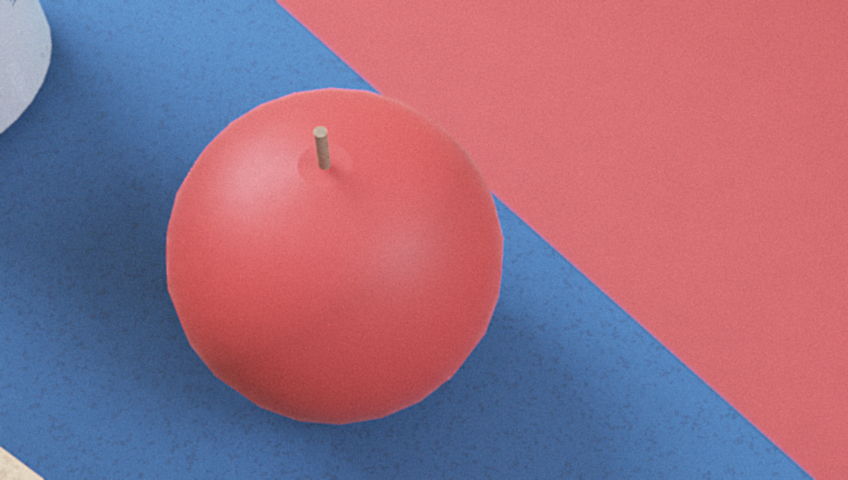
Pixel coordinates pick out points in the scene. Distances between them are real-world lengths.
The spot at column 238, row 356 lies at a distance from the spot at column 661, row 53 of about 135.4 centimetres.
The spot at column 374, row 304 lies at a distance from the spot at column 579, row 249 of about 112.8 centimetres.
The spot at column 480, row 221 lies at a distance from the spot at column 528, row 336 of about 5.3 centimetres.
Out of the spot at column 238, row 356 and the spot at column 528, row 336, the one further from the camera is the spot at column 528, row 336.
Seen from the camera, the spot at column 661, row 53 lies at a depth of 147.7 centimetres.
